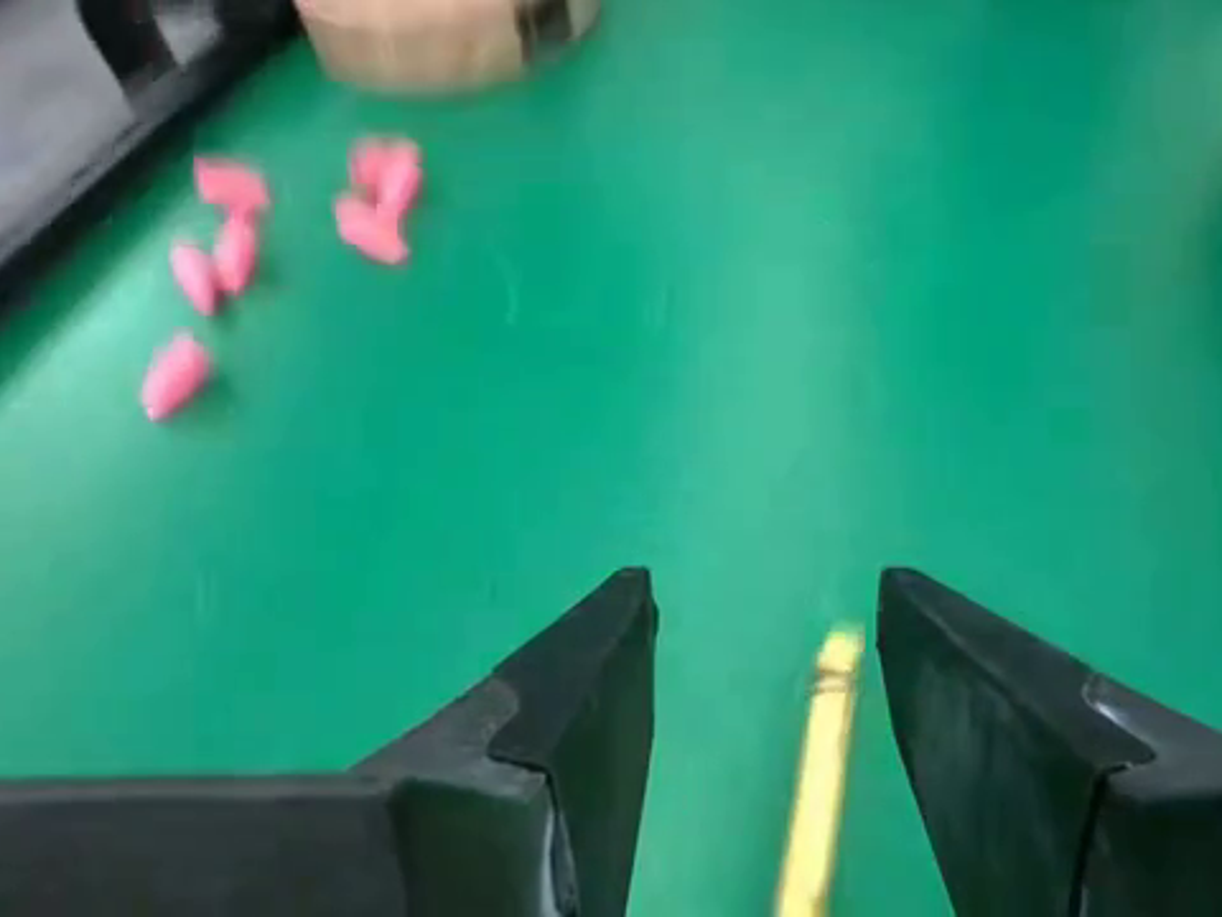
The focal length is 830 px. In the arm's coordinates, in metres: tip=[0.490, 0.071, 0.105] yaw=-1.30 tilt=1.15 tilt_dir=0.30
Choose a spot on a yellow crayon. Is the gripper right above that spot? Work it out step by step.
Yellow crayon: pixel (818, 762)
Where the gripper would land: (770, 862)
Error right in the picture ≈ 0.011 m
Error up in the picture ≈ 0.018 m
Picture right, in the arm's axes = (cos(yaw), sin(yaw)) = (cos(-1.30), sin(-1.30)) = (0.267, -0.964)
Picture up, in the arm's axes = (-sin(yaw), cos(yaw)) = (0.964, 0.267)
Move = error right * picture right + error up * picture up = 0.011 * (0.267, -0.964) + 0.018 * (0.964, 0.267) = (0.020, -0.006) m
Goal = tip + move = (0.490, 0.071) + (0.020, -0.006) = (0.510, 0.065) m
Distance to move = sqrt(0.020^2 + (-0.006)^2) = 0.021 m
Lined up (within 0.02 m)? 0.021 >= 0.02, so no
